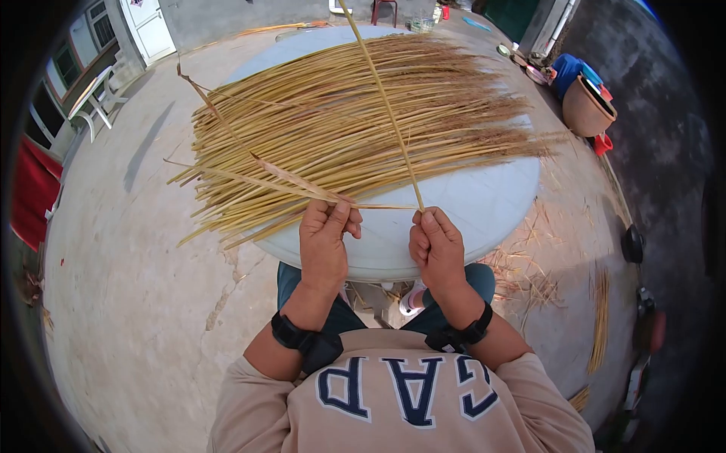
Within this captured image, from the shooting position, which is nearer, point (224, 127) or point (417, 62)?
point (224, 127)

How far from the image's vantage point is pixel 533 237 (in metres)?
1.148

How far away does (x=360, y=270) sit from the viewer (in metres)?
0.342

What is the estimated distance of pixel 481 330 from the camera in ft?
0.921

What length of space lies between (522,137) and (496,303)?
0.897 metres

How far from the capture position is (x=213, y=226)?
0.333 meters

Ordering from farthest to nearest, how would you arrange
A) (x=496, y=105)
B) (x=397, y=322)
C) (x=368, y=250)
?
1. (x=397, y=322)
2. (x=496, y=105)
3. (x=368, y=250)

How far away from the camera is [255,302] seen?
2.945 feet

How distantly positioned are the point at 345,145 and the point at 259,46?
2157 millimetres

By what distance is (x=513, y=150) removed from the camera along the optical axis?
1.389 feet

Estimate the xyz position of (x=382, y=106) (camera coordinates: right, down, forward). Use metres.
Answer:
(0.038, -0.243, 0.435)

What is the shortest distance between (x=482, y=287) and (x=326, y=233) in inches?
20.80

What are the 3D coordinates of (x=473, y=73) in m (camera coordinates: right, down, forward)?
(0.321, -0.444, 0.526)

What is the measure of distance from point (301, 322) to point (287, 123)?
0.358 meters

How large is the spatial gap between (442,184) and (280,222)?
27.8 cm

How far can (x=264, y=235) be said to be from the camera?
0.332m

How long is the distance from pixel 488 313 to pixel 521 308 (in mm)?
1024

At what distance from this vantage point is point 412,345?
36.2 centimetres

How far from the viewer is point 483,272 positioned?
1.953 ft

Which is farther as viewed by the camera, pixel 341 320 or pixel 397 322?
pixel 397 322

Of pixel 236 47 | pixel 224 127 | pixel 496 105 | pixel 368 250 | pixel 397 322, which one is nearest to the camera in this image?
pixel 368 250

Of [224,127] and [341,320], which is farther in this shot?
[341,320]

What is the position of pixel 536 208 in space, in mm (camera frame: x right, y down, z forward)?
(1136, -101, 1226)
